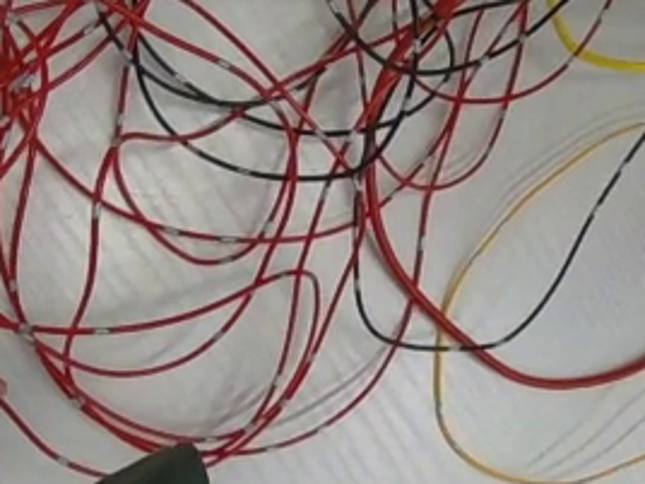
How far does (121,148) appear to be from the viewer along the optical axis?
25.1 centimetres

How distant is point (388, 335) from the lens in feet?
0.910

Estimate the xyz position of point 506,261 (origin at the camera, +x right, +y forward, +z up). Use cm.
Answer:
(5.4, 29.2, -0.6)

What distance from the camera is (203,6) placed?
0.258 meters

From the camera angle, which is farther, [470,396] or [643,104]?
[643,104]

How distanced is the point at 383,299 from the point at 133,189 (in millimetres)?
75

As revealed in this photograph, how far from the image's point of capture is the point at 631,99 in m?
0.308

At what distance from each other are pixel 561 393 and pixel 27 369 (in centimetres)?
16.0

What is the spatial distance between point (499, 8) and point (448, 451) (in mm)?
135

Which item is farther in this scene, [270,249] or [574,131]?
[574,131]

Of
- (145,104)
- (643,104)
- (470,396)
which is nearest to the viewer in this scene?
(145,104)

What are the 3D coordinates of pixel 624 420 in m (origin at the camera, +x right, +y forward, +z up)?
(0.100, 0.309, -0.061)

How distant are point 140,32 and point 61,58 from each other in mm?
20

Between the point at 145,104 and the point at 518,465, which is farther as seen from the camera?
the point at 518,465

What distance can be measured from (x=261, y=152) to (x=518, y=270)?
3.47 inches

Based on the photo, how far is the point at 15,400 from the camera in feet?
0.792

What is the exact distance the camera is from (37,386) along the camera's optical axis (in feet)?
0.797

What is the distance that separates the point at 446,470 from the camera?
28.4 centimetres

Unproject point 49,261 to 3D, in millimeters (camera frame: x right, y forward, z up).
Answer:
(-68, 244, -6)

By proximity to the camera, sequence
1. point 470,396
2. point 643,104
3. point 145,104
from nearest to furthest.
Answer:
1. point 145,104
2. point 470,396
3. point 643,104

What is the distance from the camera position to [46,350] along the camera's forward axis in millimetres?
244

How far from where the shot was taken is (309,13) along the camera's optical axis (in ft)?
0.881

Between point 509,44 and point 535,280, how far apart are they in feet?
0.238
